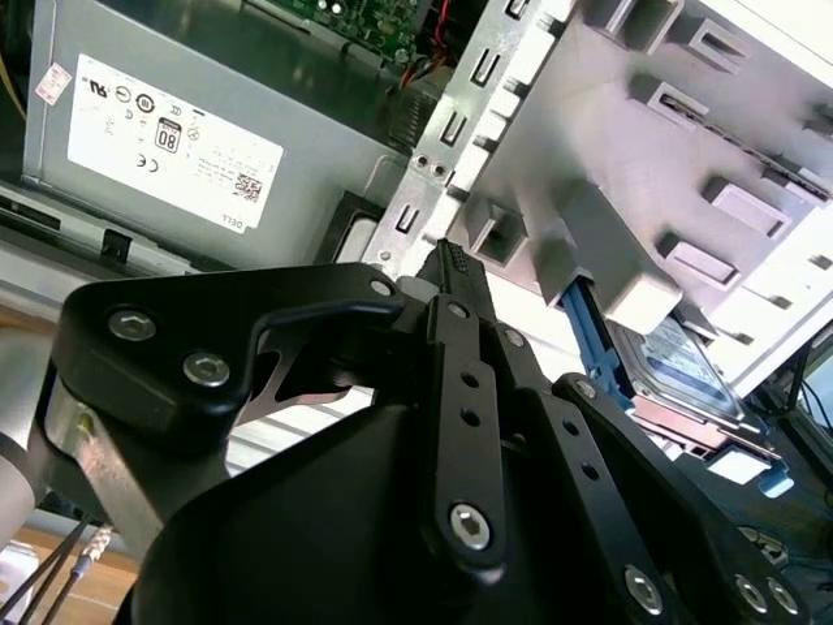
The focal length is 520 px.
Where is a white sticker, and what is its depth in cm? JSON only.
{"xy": [134, 133], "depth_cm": 19.6}
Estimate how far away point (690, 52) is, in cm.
29.9
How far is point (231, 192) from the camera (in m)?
0.207
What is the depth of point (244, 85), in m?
0.186
